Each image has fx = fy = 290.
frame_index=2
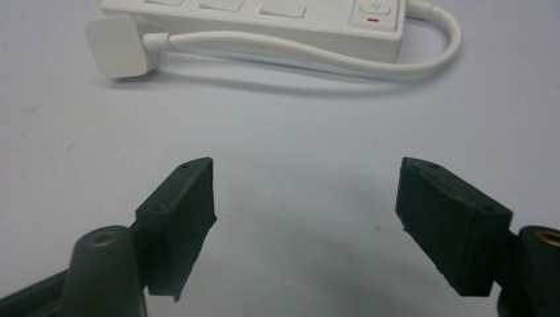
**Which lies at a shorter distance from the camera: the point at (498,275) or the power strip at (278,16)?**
point at (498,275)

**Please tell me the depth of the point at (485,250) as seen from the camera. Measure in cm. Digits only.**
6.7

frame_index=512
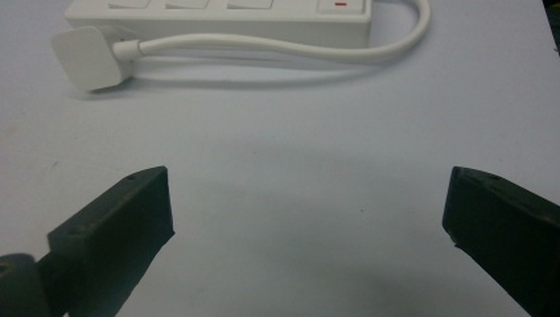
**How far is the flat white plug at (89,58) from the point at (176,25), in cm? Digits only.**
5.7

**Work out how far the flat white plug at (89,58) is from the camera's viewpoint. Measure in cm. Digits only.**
17.5

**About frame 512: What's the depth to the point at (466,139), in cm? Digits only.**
14.7

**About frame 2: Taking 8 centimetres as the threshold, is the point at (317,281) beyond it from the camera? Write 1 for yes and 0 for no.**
1

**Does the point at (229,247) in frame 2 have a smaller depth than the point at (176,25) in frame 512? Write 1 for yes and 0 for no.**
1

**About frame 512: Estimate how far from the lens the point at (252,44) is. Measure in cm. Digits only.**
16.2

